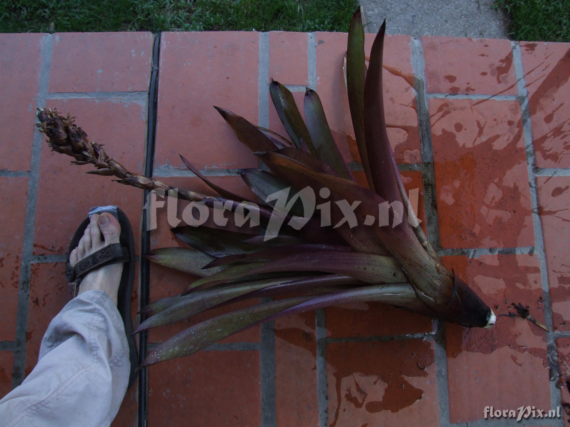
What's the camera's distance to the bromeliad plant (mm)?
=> 617
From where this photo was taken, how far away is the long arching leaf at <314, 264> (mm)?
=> 574
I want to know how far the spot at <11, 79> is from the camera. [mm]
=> 779
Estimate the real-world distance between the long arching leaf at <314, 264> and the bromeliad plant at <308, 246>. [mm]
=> 49
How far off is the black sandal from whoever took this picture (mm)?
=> 718
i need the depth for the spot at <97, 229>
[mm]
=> 726
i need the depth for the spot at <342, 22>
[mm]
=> 863
